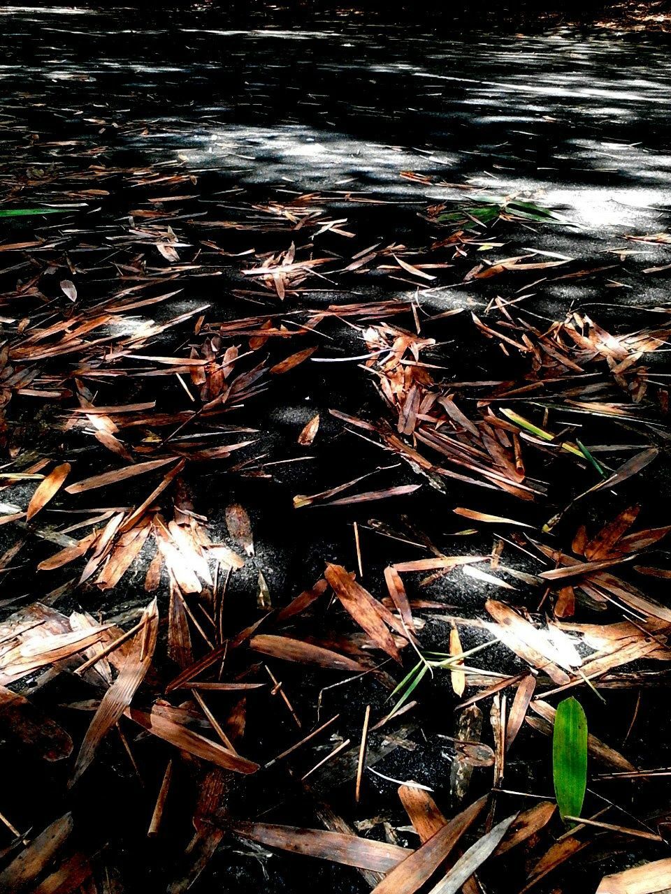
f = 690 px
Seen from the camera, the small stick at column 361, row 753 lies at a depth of 378 mm.
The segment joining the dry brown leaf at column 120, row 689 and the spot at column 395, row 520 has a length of 221 mm.
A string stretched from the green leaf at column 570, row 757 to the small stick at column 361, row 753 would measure 112 mm.
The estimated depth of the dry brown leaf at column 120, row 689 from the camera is 400 mm.
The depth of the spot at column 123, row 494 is 534 mm.
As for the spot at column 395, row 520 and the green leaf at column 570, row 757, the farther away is the spot at column 395, row 520.
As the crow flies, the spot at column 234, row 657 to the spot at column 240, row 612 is 35 mm.
